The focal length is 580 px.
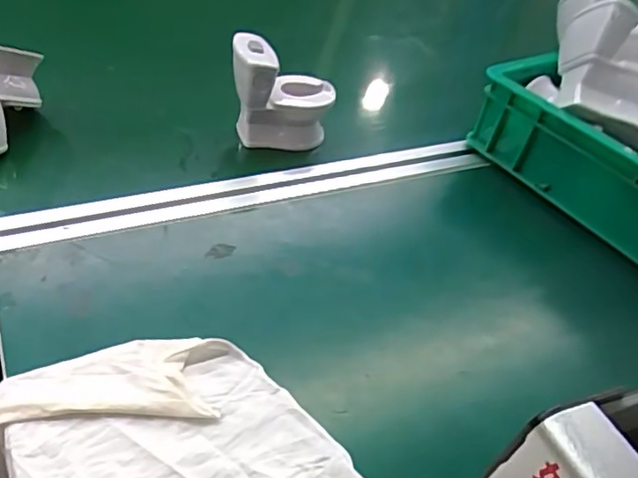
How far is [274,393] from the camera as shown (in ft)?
1.205

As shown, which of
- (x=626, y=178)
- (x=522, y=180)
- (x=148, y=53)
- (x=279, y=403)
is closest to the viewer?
(x=279, y=403)

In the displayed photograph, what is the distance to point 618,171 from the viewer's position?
1.719ft

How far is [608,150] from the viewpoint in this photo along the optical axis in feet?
1.724

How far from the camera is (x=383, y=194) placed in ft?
1.790

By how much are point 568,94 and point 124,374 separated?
45.5 cm

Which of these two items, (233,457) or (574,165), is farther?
(574,165)

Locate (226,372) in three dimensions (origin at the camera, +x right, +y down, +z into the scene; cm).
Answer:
(-6.1, 8.8, 37.2)

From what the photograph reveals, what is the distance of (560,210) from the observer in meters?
0.572

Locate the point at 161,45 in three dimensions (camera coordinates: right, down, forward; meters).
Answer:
(-0.221, -0.271, 0.797)

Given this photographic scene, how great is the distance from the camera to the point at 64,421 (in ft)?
1.052

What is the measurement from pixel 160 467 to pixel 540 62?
51.9cm

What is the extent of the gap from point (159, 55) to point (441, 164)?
1.469 feet

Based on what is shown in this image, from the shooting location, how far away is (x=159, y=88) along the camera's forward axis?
33.75 inches

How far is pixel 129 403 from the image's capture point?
33.5 cm

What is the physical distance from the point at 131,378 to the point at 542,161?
41.9cm

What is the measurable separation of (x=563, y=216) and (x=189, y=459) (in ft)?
1.361

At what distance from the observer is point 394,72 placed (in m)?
0.976

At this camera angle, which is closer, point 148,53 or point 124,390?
point 124,390

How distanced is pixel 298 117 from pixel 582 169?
254mm

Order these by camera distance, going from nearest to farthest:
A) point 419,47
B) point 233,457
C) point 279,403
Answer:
1. point 233,457
2. point 279,403
3. point 419,47

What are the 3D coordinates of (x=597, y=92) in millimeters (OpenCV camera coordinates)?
(239, -127, 553)
